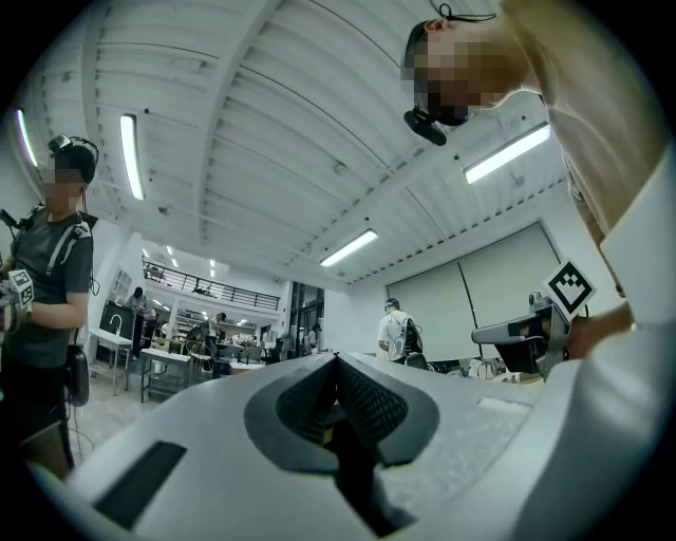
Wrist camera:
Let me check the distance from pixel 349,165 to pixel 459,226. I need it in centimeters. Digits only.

233

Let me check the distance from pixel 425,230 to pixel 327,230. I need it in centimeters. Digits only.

172

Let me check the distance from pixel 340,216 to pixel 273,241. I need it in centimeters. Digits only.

128

